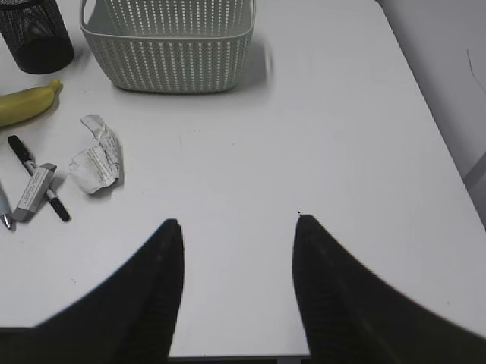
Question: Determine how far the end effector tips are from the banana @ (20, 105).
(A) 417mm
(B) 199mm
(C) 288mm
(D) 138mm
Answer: (A)

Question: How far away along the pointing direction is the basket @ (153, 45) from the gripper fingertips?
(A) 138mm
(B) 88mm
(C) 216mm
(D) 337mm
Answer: (D)

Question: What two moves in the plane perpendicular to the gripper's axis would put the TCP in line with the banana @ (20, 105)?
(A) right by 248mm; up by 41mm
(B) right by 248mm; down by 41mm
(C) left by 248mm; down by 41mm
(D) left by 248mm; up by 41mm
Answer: (C)

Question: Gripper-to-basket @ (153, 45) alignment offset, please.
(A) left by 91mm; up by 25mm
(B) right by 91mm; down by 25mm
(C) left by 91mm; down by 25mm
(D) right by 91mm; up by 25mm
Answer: (A)

